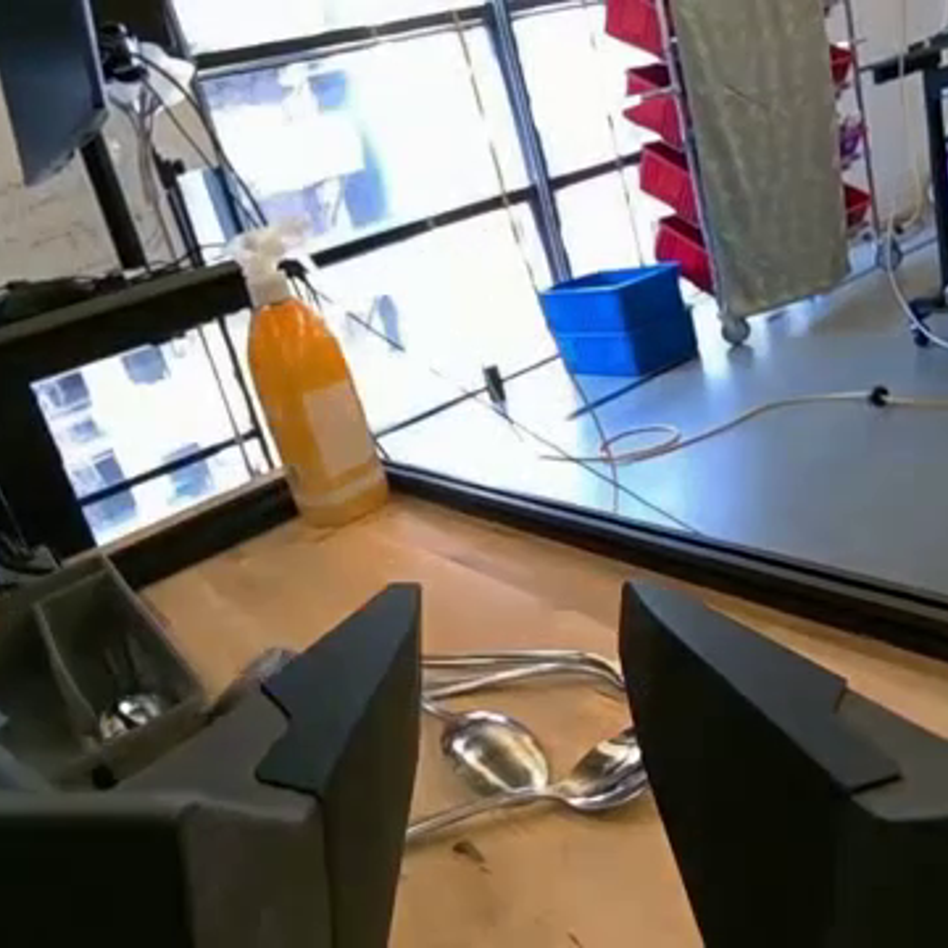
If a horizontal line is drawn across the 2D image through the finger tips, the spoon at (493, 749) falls below it.
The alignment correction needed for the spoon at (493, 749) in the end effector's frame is 9 mm to the right and 200 mm down.
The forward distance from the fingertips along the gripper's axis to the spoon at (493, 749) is 230 mm.
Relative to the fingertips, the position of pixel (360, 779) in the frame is lower.
